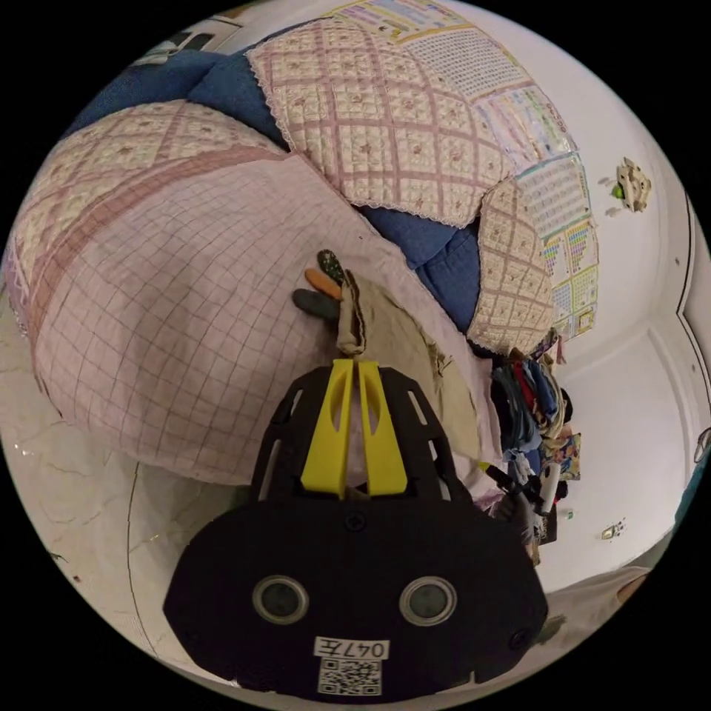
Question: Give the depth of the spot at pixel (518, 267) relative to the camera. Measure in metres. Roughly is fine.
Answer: Around 0.92 metres.

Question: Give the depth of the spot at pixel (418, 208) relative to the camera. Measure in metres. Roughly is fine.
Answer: Around 0.71 metres.

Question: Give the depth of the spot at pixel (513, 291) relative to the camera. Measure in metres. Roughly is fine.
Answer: Around 1.01 metres.

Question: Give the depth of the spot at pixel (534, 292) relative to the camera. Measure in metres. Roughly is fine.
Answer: Around 1.01 metres.

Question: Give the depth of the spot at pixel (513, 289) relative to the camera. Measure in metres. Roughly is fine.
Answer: Around 1.00 metres.

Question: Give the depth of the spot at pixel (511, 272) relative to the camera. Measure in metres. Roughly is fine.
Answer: Around 0.94 metres.

